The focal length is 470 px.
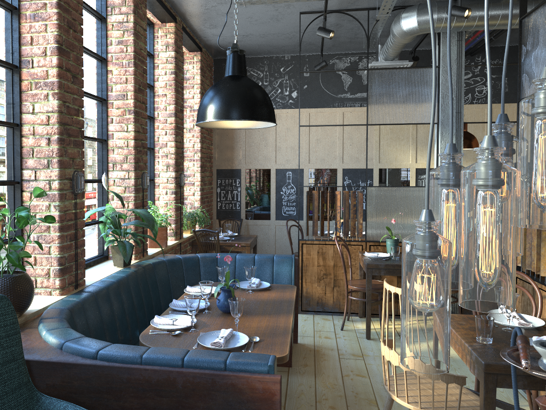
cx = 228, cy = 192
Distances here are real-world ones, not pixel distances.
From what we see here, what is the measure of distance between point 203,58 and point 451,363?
469 cm

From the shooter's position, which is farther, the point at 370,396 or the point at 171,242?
the point at 171,242

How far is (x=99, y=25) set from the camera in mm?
3933

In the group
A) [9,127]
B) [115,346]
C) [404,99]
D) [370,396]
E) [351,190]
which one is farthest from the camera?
[351,190]

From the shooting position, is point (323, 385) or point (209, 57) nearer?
point (323, 385)

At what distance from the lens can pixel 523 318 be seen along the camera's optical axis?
2632mm

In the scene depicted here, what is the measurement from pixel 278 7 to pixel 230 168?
270 cm

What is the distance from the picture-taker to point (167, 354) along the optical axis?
1.87m

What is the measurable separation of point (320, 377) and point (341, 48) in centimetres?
464

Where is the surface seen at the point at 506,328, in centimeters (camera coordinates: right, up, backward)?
(146, -71, -246)

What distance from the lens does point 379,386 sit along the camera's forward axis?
135 inches

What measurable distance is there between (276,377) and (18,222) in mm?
1458

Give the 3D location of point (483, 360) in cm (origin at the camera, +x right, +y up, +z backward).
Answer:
(112, -73, -206)

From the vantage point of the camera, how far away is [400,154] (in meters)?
6.68

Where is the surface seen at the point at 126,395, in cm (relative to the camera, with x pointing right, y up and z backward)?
(-40, -79, -185)

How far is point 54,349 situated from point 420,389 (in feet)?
5.91

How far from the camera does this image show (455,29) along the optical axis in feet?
14.4

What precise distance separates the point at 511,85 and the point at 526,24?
3.51 m

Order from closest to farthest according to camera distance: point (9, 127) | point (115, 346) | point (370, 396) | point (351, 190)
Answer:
point (115, 346) < point (9, 127) < point (370, 396) < point (351, 190)

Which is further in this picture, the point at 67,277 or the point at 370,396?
the point at 370,396

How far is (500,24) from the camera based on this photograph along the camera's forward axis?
4283 millimetres

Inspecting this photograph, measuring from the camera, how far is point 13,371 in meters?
1.75

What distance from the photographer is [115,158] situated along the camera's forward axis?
13.1 feet
